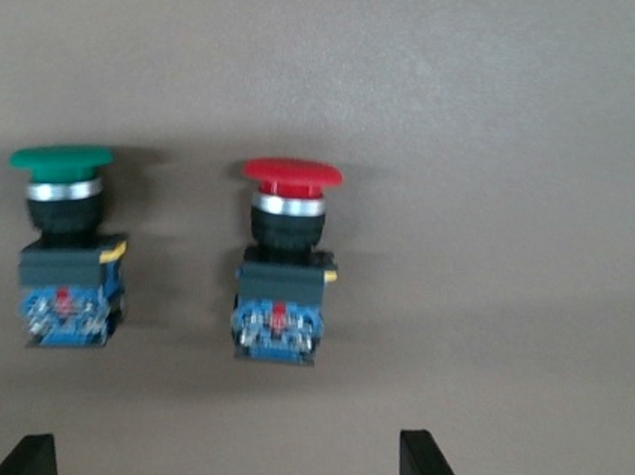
<question>how far till the fingertips are even with the red button at (288,263)
Answer in a sentence.</question>
<answer>The approach depth from the fingertips to the red button at (288,263) is about 70 mm.</answer>
<question>What's the planar correction from the current tool axis to the green button at (66,245)? Answer in a sentence.</question>
<answer>Getting the TCP in line with the green button at (66,245) takes 68 mm to the left and 46 mm up.</answer>
<question>For pointing straight at the red button at (288,263), is the needed shift up or down in the camera frame? Answer in a sentence.</question>
<answer>Going by the hand-eye camera, the hand must shift toward the red button at (288,263) up.</answer>
<question>In which direction and by how much should the end effector translate sideways to align with the red button at (288,263)? Answer in a sentence.</question>
<answer>The off-center distance of the red button at (288,263) from the gripper centerline is 20 mm to the right.</answer>
